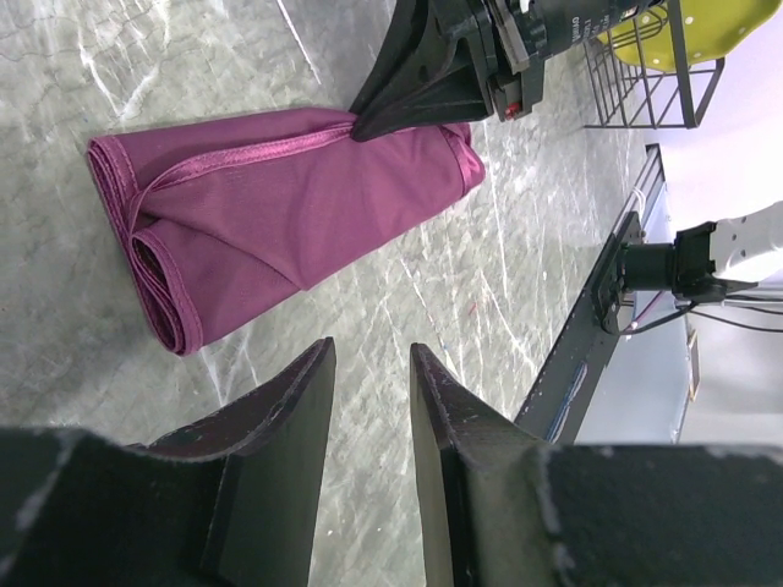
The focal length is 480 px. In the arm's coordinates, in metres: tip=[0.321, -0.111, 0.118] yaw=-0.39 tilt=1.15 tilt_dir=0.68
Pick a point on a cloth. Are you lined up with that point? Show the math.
Cloth: pixel (235, 213)
Spot straight below the gripper: (221, 340)
Gap right in the image ≈ 0.005 m
Gap up in the image ≈ 0.058 m
Image right, in the arm's axes = (cos(yaw), sin(yaw)) = (cos(-0.39), sin(-0.39)) = (0.925, -0.380)
Image up, in the arm's axes = (-sin(yaw), cos(yaw)) = (0.380, 0.925)
Move = gap right × image right + gap up × image up = 0.005 × (0.925, -0.380) + 0.058 × (0.380, 0.925) = (0.027, 0.052) m
Target = tip + move = (0.321, -0.111) + (0.027, 0.052) = (0.348, -0.059) m
Length of the move = √(0.027² + 0.052²) = 0.059 m
Lined up (within 0.02 m)? 0.059 ≥ 0.02, so no
